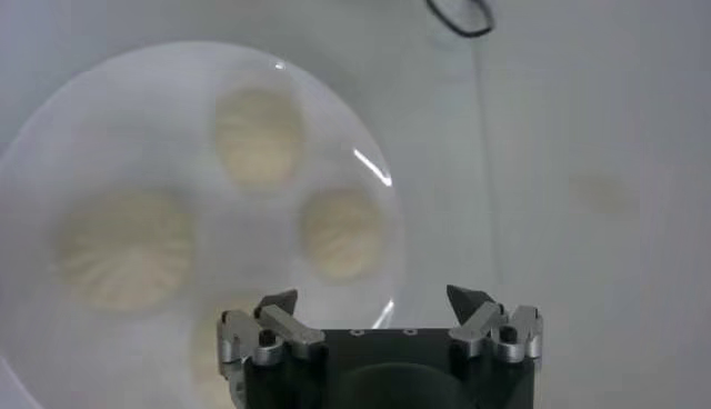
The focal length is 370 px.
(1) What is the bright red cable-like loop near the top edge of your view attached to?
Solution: The loop near the top edge is black, not red, and I can't see what it's attached to.
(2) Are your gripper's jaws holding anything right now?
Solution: No, the jaws are open and empty.
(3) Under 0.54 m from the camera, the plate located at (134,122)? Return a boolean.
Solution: True
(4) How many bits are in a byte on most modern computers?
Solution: Eight bits
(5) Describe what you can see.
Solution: Several pale, round, pleated buns sit on a white plate on a light surface, with an open gripper in the foreground.
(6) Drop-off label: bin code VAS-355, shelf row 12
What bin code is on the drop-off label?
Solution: VAS-355
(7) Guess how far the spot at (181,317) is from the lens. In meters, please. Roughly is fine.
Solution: 0.27 m, roughly.
